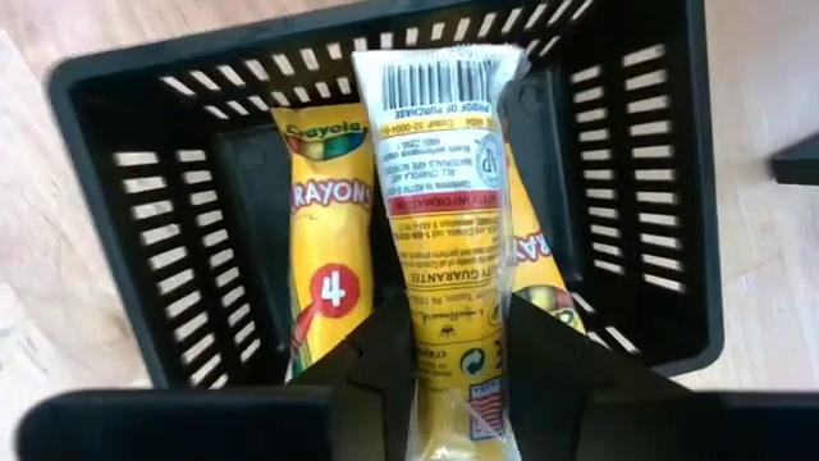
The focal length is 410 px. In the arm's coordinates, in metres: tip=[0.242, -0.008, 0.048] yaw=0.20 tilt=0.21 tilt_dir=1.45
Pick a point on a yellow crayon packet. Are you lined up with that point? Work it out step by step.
Yellow crayon packet: pixel (457, 219)
Going straight down, the gripper lands at: (451, 302)
Gap right in the picture ≈ -0.003 m
Gap up in the picture ≈ 0.025 m
Picture right, in the arm's axes = (cos(yaw), sin(yaw)) = (cos(0.20), sin(0.20)) = (0.980, 0.199)
Picture up, in the arm's axes = (-sin(yaw), cos(yaw)) = (-0.199, 0.980)
Move = gap right × picture right + gap up × picture up = -0.003 × (0.980, 0.199) + 0.025 × (-0.199, 0.980) = (-0.008, 0.024) m
New position = tip + move = (0.242, -0.008) + (-0.008, 0.024) = (0.234, 0.016) m
Distance to move = √((-0.008)² + 0.024²) = 0.025 m
Lined up (within 0.02 m)? 0.025 ≥ 0.02, so no
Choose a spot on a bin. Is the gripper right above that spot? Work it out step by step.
Bin: pixel (262, 192)
Going straight down, the gripper lands at: (451, 302)
Gap right in the picture ≈ -0.063 m
Gap up in the picture ≈ 0.025 m
Picture right, in the arm's axes = (cos(yaw), sin(yaw)) = (cos(0.20), sin(0.20)) = (0.980, 0.199)
Picture up, in the arm's axes = (-sin(yaw), cos(yaw)) = (-0.199, 0.980)
Move = gap right × picture right + gap up × picture up = -0.063 × (0.980, 0.199) + 0.025 × (-0.199, 0.980) = (-0.067, 0.012) m
New position = tip + move = (0.242, -0.008) + (-0.067, 0.012) = (0.175, 0.004) m
Distance to move = √((-0.067)² + 0.012²) = 0.068 m
Lined up (within 0.02 m)? 0.068 ≥ 0.02, so no
